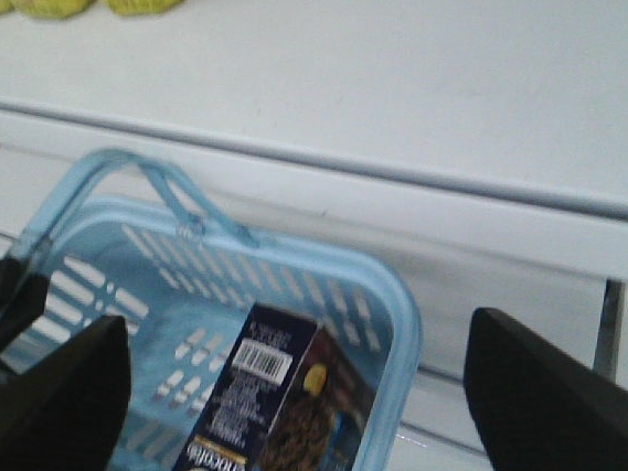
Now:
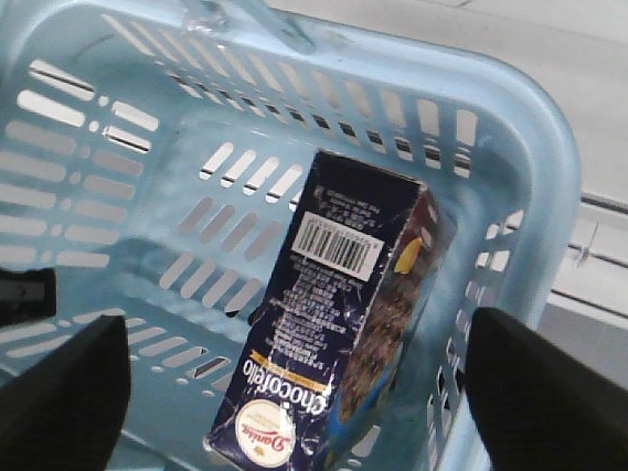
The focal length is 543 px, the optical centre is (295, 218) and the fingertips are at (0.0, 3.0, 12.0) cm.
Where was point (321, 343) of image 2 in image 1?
[245, 427]
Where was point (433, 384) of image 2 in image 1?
out of view
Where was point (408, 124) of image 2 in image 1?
[326, 304]
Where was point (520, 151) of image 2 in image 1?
[388, 317]
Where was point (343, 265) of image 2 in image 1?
[264, 372]
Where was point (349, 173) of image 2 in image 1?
[273, 314]
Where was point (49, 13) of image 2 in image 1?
[89, 223]
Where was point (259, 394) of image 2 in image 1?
[196, 466]
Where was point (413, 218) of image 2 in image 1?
[314, 345]
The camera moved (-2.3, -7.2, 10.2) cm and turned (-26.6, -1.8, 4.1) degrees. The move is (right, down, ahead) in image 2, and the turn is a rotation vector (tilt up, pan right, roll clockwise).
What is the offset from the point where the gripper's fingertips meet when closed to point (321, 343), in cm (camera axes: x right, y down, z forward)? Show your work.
In image 1: (245, 427)
Lens distortion: small
Corrected for the turn = (245, 427) rotated by (26.6, 1.8, -4.1) degrees = (270, 167)
Shift in y = 167 − 343 = -176 px
Pixels from centre = 167 − 218 = -51 px
Depth = (focal length × move down − pixels from centre × move ahead) ÷ shift = (543 × (-7.2) − (-51) × 10.2) ÷ (-176) = (-3909.6 − (-520.2)) ÷ (-176) = -3389.4 ÷ (-176) = 19.3 cm
Right of the camera = (x − centre x) × depth ÷ focal length = (321 − 295) × 19.3 ÷ 543 = 0.9 cm
Down from the camera = (y − centre y) × depth ÷ focal length = (343 − 218) × 19.3 ÷ 543 = 4.4 cm
Offset = (right, down, depth) − fingertips = (0.9, 4.4, 19.3) − (0.0, 3.0, 12.0) = (0.9, 1.4, 7.3) cm
Would closing now pinch that exact spot? no
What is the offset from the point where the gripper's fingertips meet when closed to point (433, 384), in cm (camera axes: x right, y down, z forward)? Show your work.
In image 1: out of view, so can't triangulate
Depth by eye ≈ 31.9 cm
Right of the camera = (x − centre x) × depth ÷ focal length = (433 − 295) × 31.9 ÷ 543 = 8.1 cm
Down from the camera = (y − centre y) × depth ÷ focal length = (384 − 218) × 31.9 ÷ 543 = 9.8 cm
Offset = (right, down, depth) − fingertips = (8.1, 9.8, 31.9) − (0.0, 3.0, 12.0) = (8.1, 6.8, 19.9) cm
Would closing now pinch that exact spot? no
